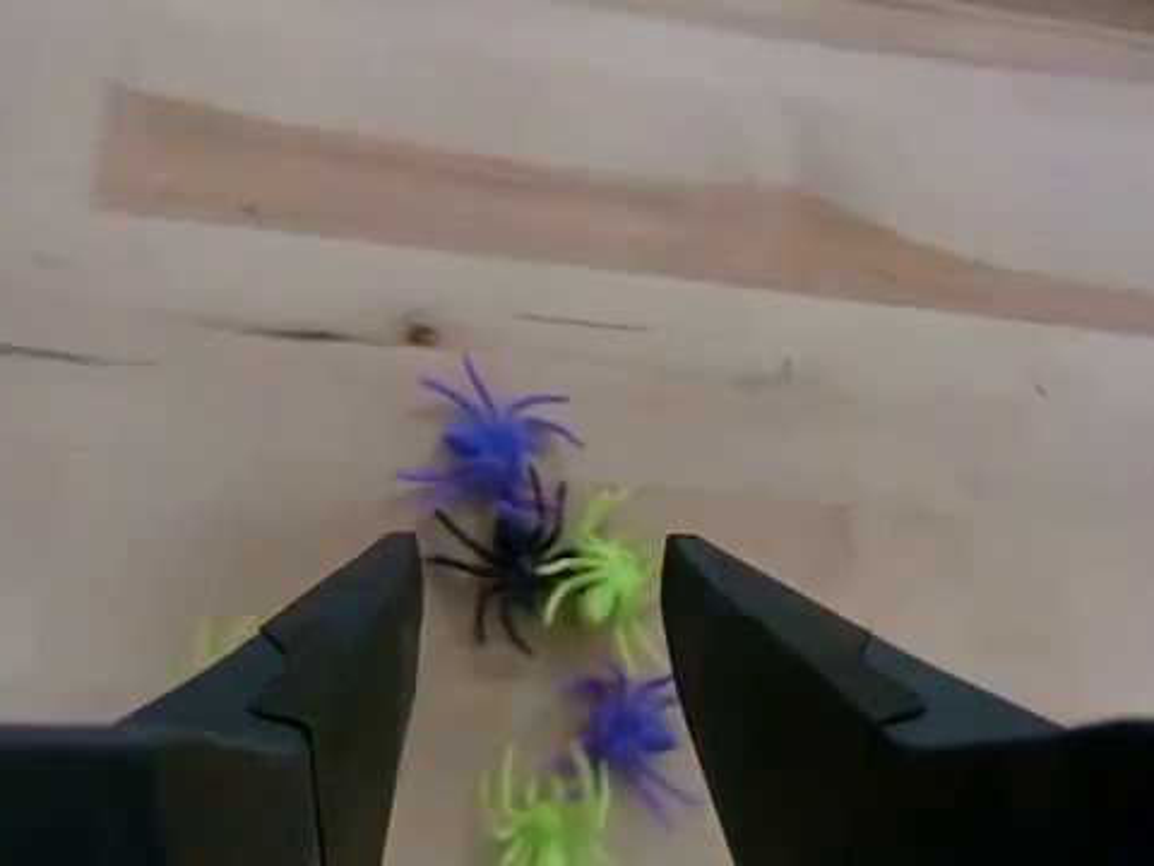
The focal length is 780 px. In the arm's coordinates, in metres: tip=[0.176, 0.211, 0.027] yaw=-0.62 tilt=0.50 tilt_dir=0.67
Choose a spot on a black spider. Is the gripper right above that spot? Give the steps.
Black spider: at (513, 585)
Going straight down, the gripper lands at: (501, 566)
Error right in the image ≈ 0.002 m
Error up in the image ≈ -0.005 m
Image right, in the arm's axes = (cos(yaw), sin(yaw)) = (cos(-0.62), sin(-0.62)) = (0.814, -0.581)
Image up, in the arm's axes = (-sin(yaw), cos(yaw)) = (0.581, 0.814)
Move = error right × image right + error up × image up = 0.002 × (0.814, -0.581) + (-0.005) × (0.581, 0.814) = (-0.001, -0.005) m
Goal = tip + move = (0.176, 0.211) + (-0.001, -0.005) = (0.175, 0.206) m
Distance to move = √((-0.001)² + (-0.005)²) = 0.005 m
Lined up (within 0.02 m)? 0.005 < 0.02, so yes
